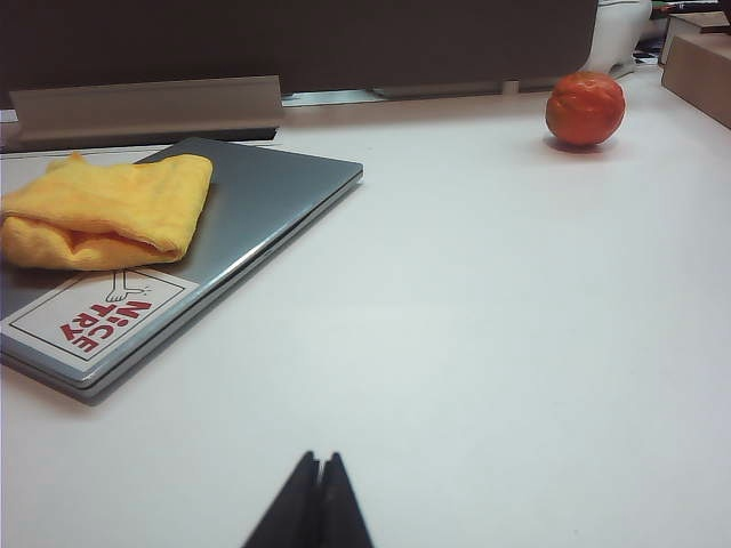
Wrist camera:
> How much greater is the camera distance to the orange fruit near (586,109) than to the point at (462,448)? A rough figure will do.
by 28 centimetres
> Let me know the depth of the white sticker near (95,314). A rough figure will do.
The camera is 33 centimetres from the white sticker near (95,314).
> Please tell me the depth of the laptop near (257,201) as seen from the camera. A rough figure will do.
I'd say 46 centimetres.
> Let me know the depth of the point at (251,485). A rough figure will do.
The depth is 25 centimetres.
